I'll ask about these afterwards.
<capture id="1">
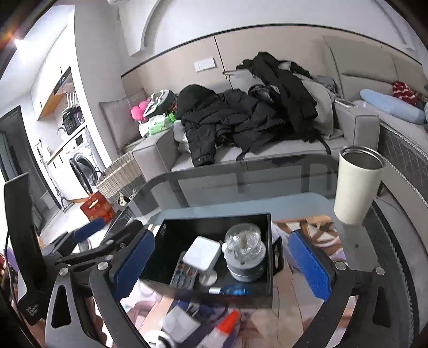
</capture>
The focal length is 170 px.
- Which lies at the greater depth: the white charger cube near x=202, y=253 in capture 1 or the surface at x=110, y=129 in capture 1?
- The surface at x=110, y=129 in capture 1.
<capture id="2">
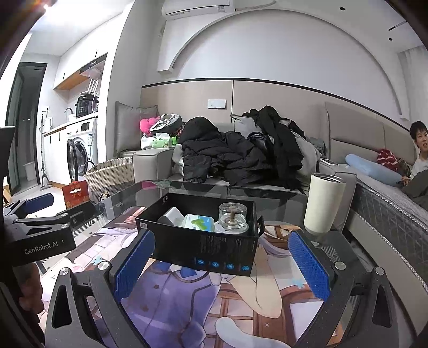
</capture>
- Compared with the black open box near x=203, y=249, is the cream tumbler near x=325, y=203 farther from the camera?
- Yes.
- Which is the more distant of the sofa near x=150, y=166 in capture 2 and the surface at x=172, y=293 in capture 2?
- The sofa near x=150, y=166 in capture 2.
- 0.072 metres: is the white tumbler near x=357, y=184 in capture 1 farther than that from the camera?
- Yes.
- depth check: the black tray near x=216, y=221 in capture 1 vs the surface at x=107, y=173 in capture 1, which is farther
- The surface at x=107, y=173 in capture 1.
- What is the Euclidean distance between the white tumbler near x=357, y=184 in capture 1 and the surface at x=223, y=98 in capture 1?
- 1.014 metres.
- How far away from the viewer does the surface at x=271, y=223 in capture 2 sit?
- 0.366 metres.
